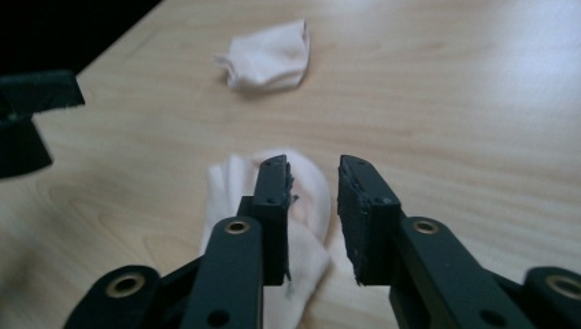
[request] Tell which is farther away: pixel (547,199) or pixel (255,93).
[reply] Pixel (255,93).
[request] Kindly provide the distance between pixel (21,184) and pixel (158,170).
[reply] 0.178m.
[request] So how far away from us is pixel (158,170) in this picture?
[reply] 0.254m.
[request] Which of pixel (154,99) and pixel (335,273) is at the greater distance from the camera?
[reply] Pixel (154,99).
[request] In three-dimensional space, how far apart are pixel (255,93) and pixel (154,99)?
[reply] 0.132m.
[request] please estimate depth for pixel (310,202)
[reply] 0.179m.
